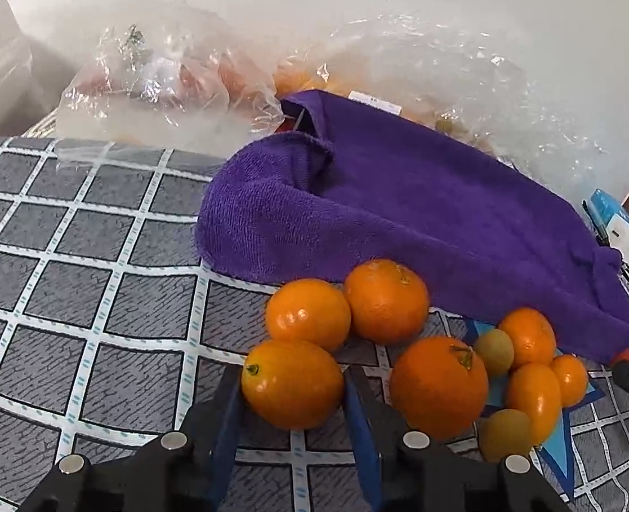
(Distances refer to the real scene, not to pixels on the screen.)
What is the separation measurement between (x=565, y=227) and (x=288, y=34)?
0.401 metres

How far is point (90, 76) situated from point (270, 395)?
0.870 ft

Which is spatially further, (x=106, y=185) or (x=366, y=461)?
(x=106, y=185)

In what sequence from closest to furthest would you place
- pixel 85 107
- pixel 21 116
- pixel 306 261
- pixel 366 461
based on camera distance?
pixel 366 461
pixel 306 261
pixel 85 107
pixel 21 116

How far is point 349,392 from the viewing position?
0.102 metres

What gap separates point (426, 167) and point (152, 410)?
0.307 m

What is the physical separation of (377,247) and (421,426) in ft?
0.275

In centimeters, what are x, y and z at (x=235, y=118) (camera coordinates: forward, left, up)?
(24.4, 5.8, 10.5)

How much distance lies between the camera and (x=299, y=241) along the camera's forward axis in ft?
0.522

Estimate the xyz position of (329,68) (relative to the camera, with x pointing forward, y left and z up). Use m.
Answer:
(0.347, -0.019, 0.209)

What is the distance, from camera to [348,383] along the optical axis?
0.105m

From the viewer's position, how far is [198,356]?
0.408ft

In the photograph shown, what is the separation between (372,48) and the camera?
34.8 centimetres

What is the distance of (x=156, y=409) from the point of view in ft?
0.340

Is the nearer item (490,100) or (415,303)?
(415,303)

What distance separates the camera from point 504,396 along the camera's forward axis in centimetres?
14.9

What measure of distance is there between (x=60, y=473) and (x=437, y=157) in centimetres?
36.0

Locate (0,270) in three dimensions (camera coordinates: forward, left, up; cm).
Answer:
(11.8, 15.3, -0.3)

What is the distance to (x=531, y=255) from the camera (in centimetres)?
26.3

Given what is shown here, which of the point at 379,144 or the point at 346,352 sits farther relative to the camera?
the point at 379,144

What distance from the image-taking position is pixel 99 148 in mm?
193

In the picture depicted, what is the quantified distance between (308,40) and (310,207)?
1.109ft

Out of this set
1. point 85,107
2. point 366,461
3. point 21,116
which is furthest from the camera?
point 21,116
